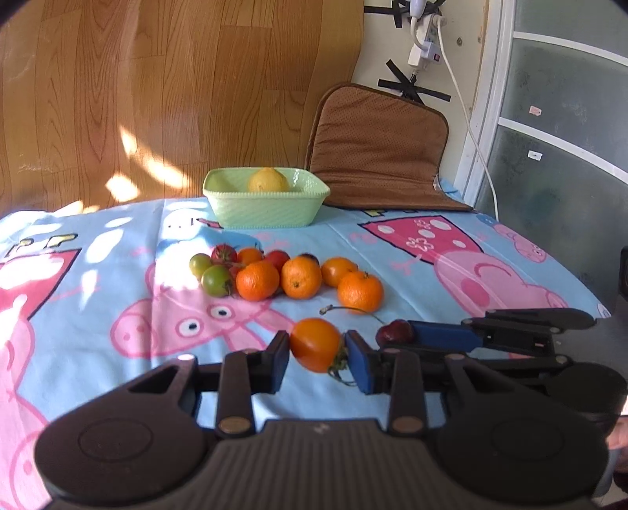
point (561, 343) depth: 5.1 inches.
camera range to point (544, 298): 13.0 inches.
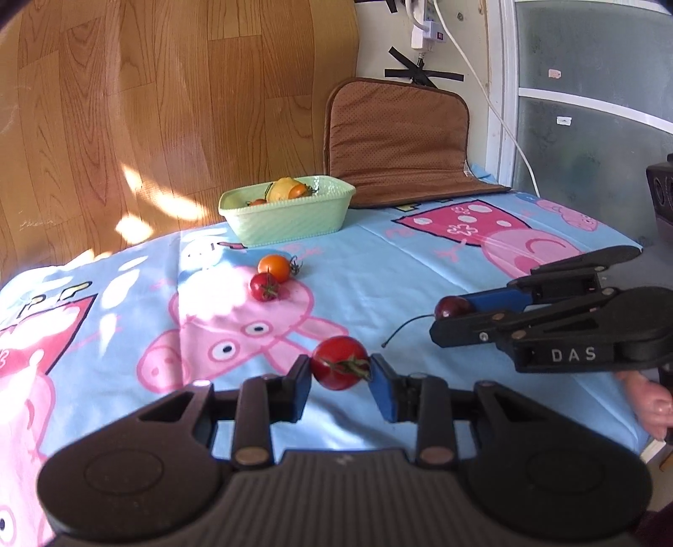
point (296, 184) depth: 16.5 inches.
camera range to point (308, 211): 14.0 inches.
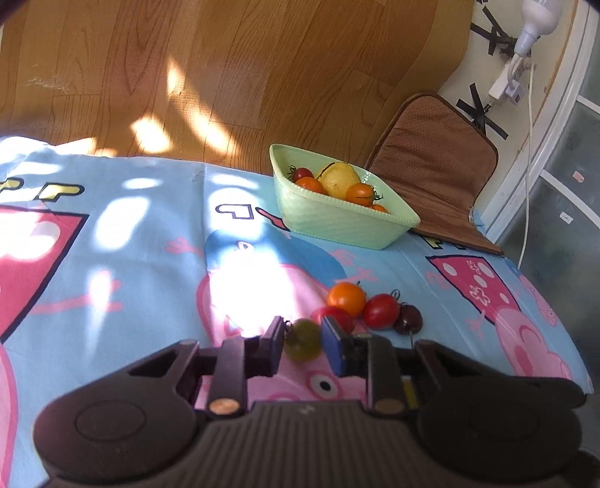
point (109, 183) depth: 9.2 inches.
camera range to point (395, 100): 16.0 inches.
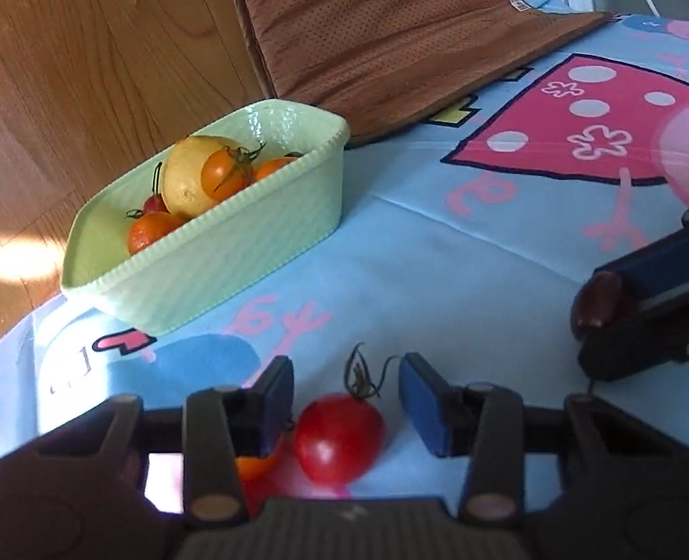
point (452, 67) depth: 14.9 inches.
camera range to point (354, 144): 13.0 inches.
